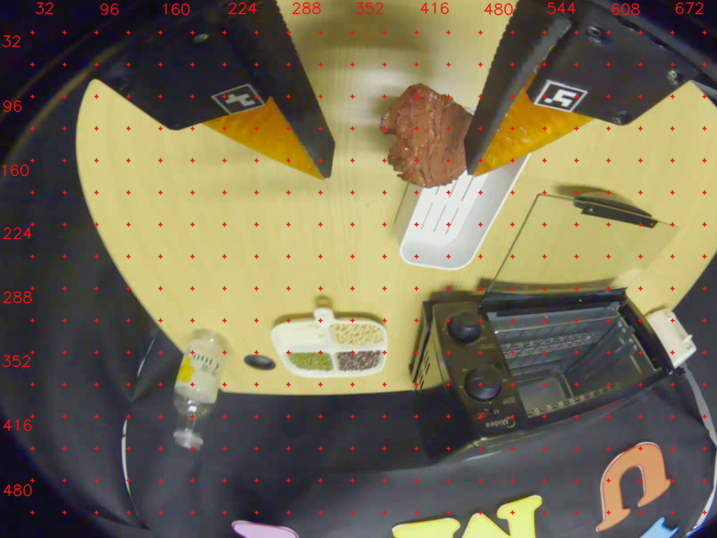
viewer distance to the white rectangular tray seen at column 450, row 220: 260 mm
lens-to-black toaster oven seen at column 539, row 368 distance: 436 mm
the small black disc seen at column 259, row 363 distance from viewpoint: 450 mm
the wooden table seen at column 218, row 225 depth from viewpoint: 267 mm
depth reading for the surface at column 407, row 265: 317 mm
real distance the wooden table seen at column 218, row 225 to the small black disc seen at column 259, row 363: 298 mm
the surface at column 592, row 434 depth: 424 mm
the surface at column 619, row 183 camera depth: 212 mm
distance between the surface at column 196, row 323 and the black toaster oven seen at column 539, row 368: 604 mm
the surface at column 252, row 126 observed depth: 94 mm
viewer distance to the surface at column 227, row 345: 414 mm
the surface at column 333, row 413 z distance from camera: 605 mm
